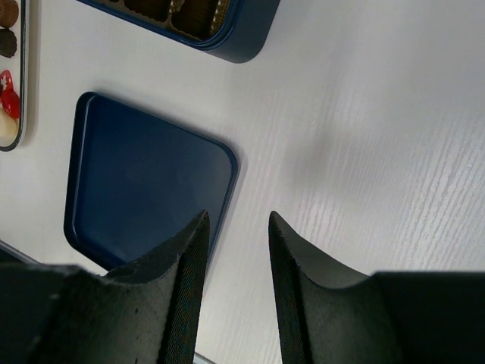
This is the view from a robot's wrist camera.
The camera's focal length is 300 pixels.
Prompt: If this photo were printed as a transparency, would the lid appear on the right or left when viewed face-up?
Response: Left

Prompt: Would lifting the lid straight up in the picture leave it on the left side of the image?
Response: Yes

